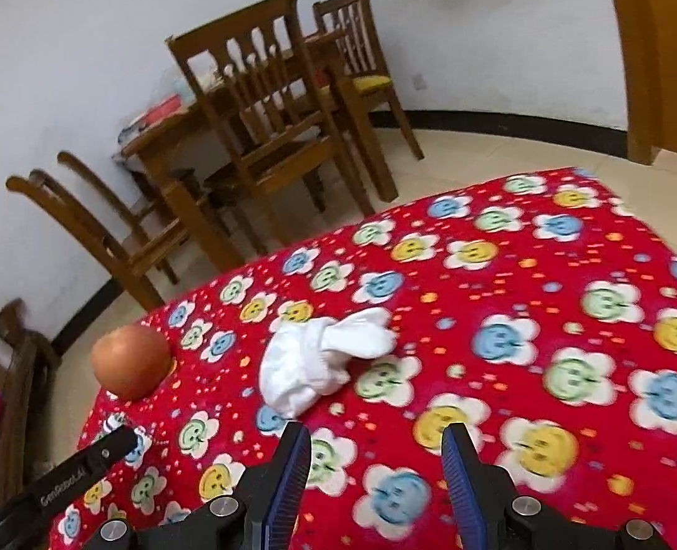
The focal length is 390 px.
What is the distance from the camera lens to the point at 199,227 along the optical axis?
3.783 feet

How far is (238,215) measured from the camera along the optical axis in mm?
1522

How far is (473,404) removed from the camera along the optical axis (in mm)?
181

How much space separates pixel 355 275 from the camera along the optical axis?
309 mm

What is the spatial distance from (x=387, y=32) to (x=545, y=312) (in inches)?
81.86

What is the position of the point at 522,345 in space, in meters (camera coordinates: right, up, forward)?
(0.102, -0.037, 0.195)

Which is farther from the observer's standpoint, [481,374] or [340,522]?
[481,374]

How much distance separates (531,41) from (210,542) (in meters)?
1.75

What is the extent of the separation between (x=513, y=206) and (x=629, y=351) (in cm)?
16.8

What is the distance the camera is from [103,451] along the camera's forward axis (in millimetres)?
182

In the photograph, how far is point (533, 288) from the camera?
22.3cm

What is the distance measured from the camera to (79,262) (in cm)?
206.2

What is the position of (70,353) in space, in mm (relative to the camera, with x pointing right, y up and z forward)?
(-1742, -421, 2008)

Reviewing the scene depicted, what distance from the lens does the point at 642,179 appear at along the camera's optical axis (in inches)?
42.64

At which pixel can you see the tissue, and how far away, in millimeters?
(320, 359), 207 millimeters

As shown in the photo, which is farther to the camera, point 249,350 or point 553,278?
point 249,350

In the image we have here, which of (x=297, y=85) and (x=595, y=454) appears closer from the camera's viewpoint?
(x=595, y=454)

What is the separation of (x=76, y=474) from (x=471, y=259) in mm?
281
